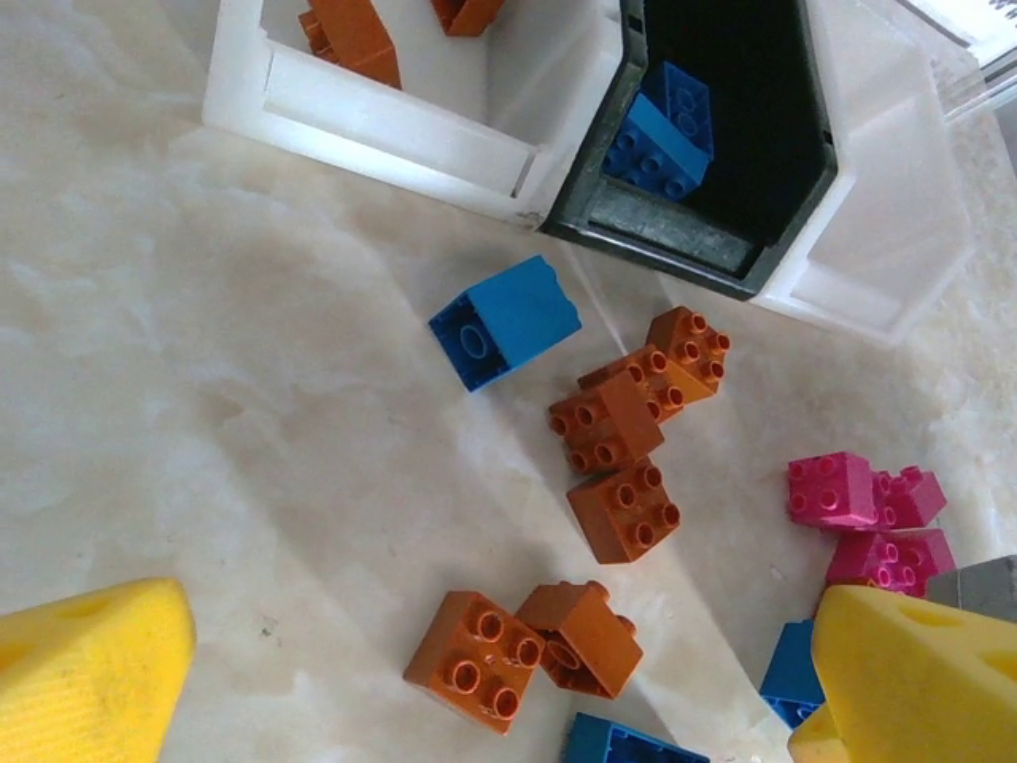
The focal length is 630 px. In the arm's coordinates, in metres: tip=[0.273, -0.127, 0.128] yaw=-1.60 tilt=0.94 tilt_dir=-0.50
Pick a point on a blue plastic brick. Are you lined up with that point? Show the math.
Blue plastic brick: pixel (517, 313)
Where the gripper would land, going straight down: (296, 612)
Error right in the picture ≈ 0.055 m
Error up in the picture ≈ 0.099 m
Picture right, in the arm's axes = (cos(yaw), sin(yaw)) = (cos(-1.60), sin(-1.60)) = (-0.029, -1.000)
Picture up, in the arm's axes = (-sin(yaw), cos(yaw)) = (1.000, -0.029)
Move = error right × picture right + error up × picture up = 0.055 × (-0.029, -1.000) + 0.099 × (1.000, -0.029) = (0.097, -0.058) m
Goal = tip + move = (0.273, -0.127) + (0.097, -0.058) = (0.370, -0.185) m
Length of the move = √(0.097² + (-0.058)²) = 0.113 m
Lined up (within 0.02 m)? 0.113 ≥ 0.02, so no
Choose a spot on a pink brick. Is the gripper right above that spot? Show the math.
Pink brick: pixel (828, 485)
Where the gripper would land, going straight down: (296, 612)
Error right in the picture ≈ 0.238 m
Error up in the picture ≈ 0.060 m
Picture right, in the arm's axes = (cos(yaw), sin(yaw)) = (cos(-1.60), sin(-1.60)) = (-0.029, -1.000)
Picture up, in the arm's axes = (-sin(yaw), cos(yaw)) = (1.000, -0.029)
Move = error right × picture right + error up × picture up = 0.238 × (-0.029, -1.000) + 0.060 × (1.000, -0.029) = (0.053, -0.240) m
Goal = tip + move = (0.273, -0.127) + (0.053, -0.240) = (0.326, -0.367) m
Length of the move = √(0.053² + (-0.240)²) = 0.246 m
Lined up (within 0.02 m)? 0.246 ≥ 0.02, so no
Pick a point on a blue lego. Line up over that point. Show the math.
Blue lego: pixel (792, 690)
Where the gripper would land, going straight down: (296, 612)
Error right in the picture ≈ 0.207 m
Error up in the picture ≈ -0.030 m
Picture right, in the arm's axes = (cos(yaw), sin(yaw)) = (cos(-1.60), sin(-1.60)) = (-0.029, -1.000)
Picture up, in the arm's axes = (-sin(yaw), cos(yaw)) = (1.000, -0.029)
Move = error right × picture right + error up × picture up = 0.207 × (-0.029, -1.000) + (-0.030) × (1.000, -0.029) = (-0.036, -0.206) m
Goal = tip + move = (0.273, -0.127) + (-0.036, -0.206) = (0.237, -0.333) m
Length of the move = √((-0.036)² + (-0.206)²) = 0.209 m
Lined up before the move (within 0.02 m)? 0.209 ≥ 0.02, so no
